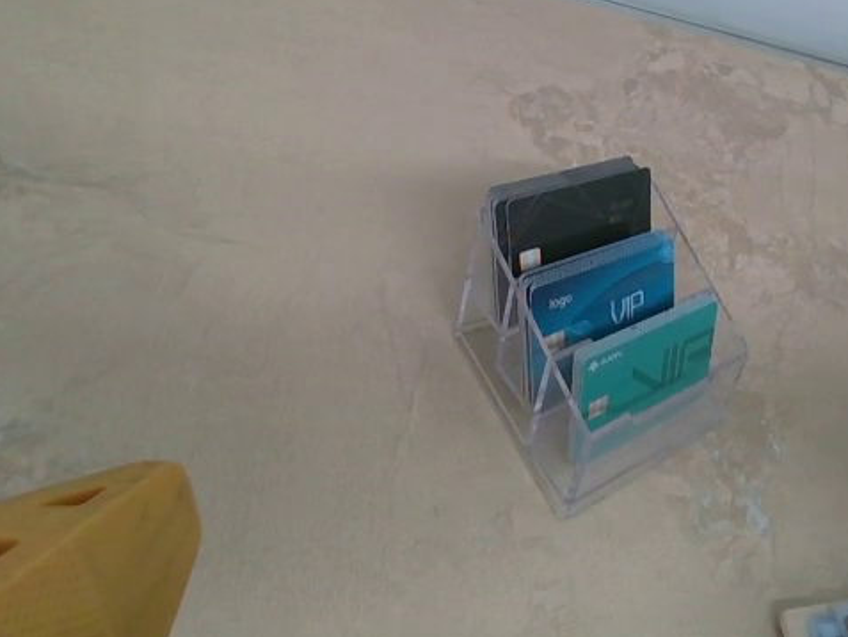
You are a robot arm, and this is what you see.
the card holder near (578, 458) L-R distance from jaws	2.0 centimetres to the right.
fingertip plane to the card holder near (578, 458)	14.6 centimetres.
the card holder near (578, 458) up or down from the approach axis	Down.
